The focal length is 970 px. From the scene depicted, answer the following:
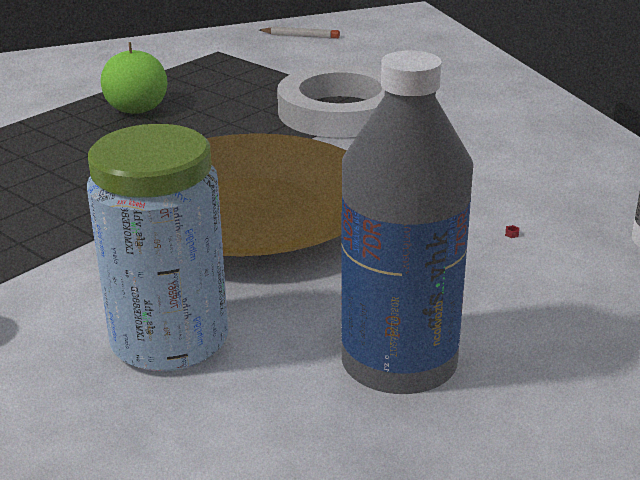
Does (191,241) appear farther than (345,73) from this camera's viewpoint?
No

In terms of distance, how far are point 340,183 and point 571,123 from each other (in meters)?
0.26

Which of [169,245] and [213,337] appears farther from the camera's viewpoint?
[213,337]

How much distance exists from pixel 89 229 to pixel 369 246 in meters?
0.28

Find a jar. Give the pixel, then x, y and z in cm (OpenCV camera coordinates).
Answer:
(158, 245), at (-8.7, 0.3, 52.2)

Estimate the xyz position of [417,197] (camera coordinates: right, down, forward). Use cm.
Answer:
(4.9, -2.1, 48.9)

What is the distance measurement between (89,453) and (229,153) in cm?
33.6

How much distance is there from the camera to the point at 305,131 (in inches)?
33.85

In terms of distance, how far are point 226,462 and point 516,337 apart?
201 millimetres

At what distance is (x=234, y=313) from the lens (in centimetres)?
62.3

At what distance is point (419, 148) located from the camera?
0.49m

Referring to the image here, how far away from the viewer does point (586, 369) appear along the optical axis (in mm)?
571

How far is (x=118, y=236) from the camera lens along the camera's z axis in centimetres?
52.3

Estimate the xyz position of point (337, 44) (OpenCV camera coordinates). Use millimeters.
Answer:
(19, -215, 1068)

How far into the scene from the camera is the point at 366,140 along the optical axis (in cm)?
50.0

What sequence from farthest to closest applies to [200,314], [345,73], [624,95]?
[624,95] > [345,73] > [200,314]

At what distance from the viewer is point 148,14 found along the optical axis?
4.499 ft

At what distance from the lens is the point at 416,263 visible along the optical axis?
0.51 metres
